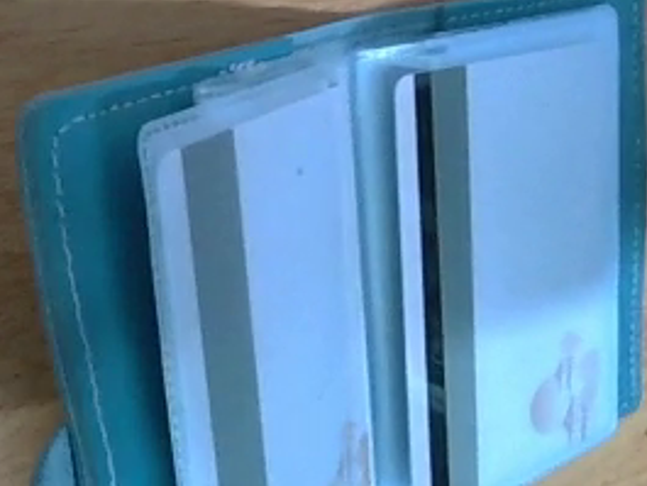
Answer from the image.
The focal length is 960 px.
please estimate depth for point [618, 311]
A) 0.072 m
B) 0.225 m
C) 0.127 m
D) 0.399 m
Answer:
B)
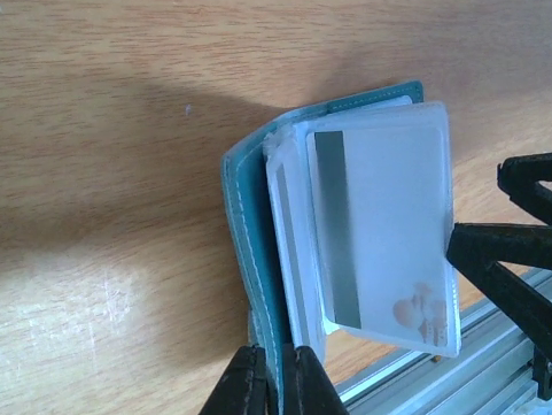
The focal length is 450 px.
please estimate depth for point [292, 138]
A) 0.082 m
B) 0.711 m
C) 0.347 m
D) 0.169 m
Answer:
D)
